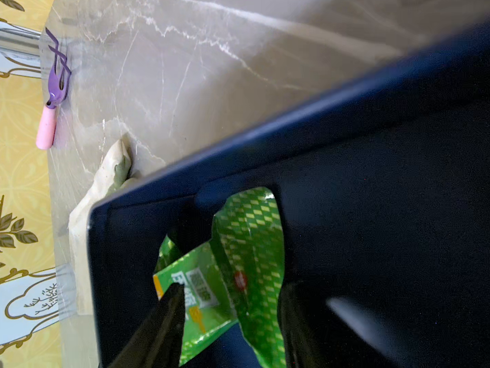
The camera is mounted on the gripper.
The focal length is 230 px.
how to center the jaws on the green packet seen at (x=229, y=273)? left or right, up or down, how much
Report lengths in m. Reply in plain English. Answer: Approximately 0.001m right and 0.007m up.
